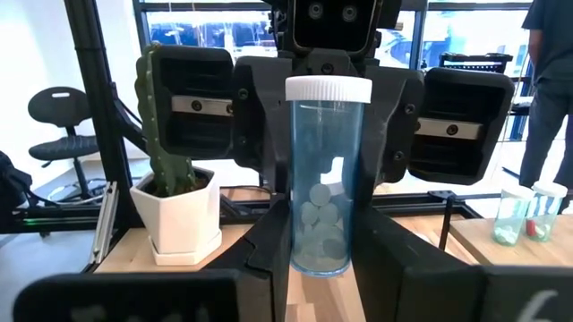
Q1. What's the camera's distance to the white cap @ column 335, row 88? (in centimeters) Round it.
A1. 8 cm

